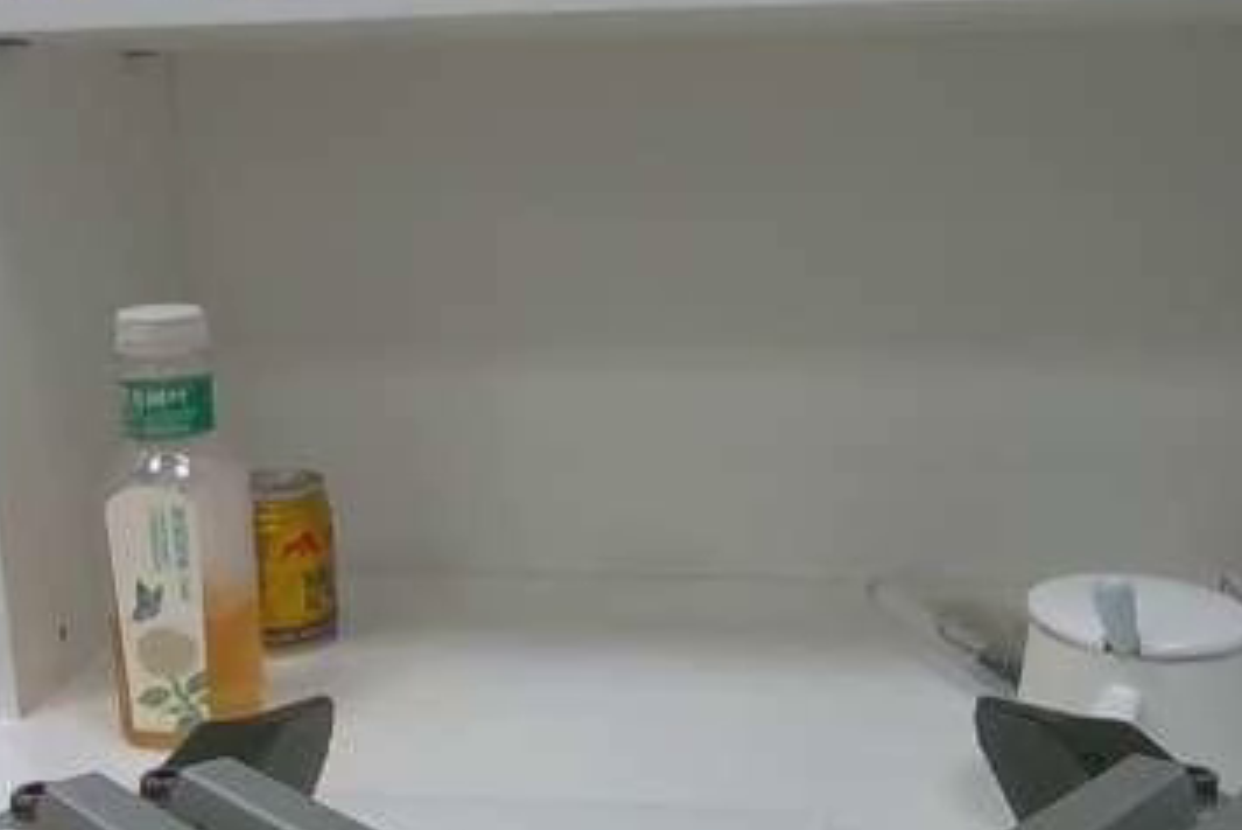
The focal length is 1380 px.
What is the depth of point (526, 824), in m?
0.56
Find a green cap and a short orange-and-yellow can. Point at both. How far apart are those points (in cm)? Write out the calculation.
Green cap: pixel (162, 334), depth ≈ 61.5 cm
Short orange-and-yellow can: pixel (292, 562), depth ≈ 74.3 cm
Offset across the image ≈ 12.0 cm
Depth offset = 74.3 - 61.5 = 12.8 cm
Total distance = √(offset across the image² + depth offset²) = √(12.0² + 12.8²) = 17.5 cm
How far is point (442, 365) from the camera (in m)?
0.86
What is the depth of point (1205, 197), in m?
0.78
